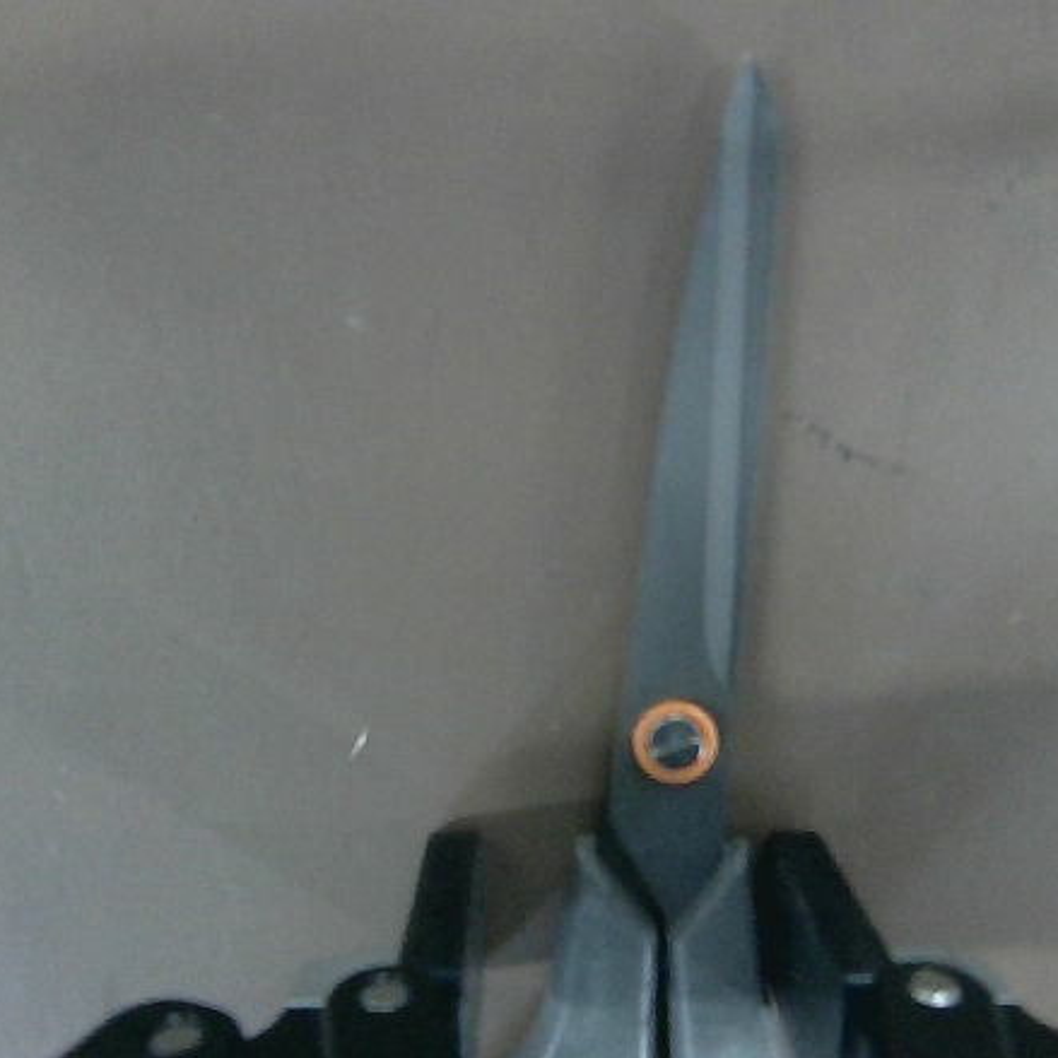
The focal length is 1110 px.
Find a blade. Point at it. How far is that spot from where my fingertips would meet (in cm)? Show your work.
Where the fingertips would meet: pixel (618, 981), depth ~ 16.0 cm
Blade: pixel (666, 830), depth ~ 14.5 cm
Ahead = object depth - fingertip depth = 14.5 - 16.0 = -1.5 cm
Right of the fingertips ~ 0.5 cm
Down from the fingertips ~ -2.5 cm
Distance = sqrt(ahead**2 + right**2 + down**2) = sqrt((-1.5)**2 + 0.5**2 + (-2.5)**2) = 3.0 cm
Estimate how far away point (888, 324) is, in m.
0.137
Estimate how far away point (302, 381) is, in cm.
13.8
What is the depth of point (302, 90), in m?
0.133
